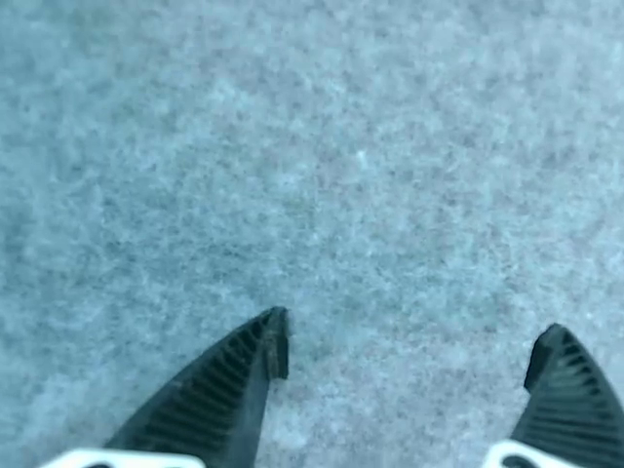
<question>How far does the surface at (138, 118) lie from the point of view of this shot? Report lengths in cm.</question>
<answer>10.9 cm</answer>
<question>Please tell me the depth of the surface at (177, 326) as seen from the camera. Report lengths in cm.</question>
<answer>11.5 cm</answer>
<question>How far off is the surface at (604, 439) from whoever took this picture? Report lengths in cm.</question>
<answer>7.7 cm</answer>
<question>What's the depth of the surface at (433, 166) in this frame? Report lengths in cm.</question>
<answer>12.2 cm</answer>
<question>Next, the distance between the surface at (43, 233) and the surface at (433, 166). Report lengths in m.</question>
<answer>0.102 m</answer>
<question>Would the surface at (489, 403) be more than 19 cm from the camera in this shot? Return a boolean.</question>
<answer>false</answer>
